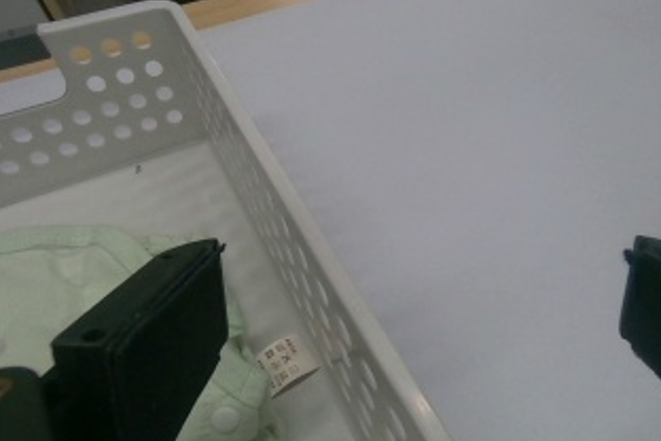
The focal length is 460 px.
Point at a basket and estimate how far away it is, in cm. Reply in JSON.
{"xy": [140, 153], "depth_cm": 27.3}
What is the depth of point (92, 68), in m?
0.233
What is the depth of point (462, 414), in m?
0.187
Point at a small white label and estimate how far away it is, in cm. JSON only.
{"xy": [287, 361], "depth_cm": 19.8}
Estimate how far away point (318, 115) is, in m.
0.304
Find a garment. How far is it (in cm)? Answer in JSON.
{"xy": [24, 278], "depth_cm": 19.8}
